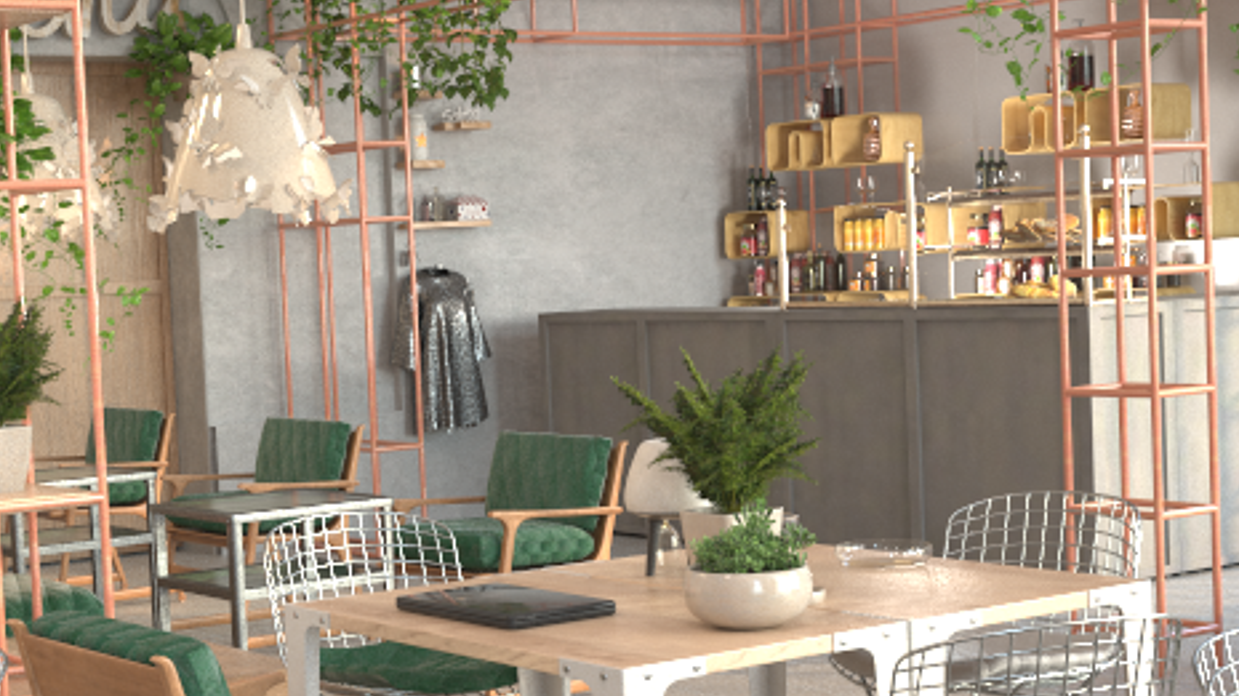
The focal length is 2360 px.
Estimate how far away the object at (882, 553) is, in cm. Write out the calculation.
Opposite edges: (835, 554), (930, 554)
True size ≈ 21.5 cm
Size in pixels = 930 - 835 = 95 px
Distance = focal length × true size / size in pixels = 2360 × 21.5 / 95 = 534.1 cm
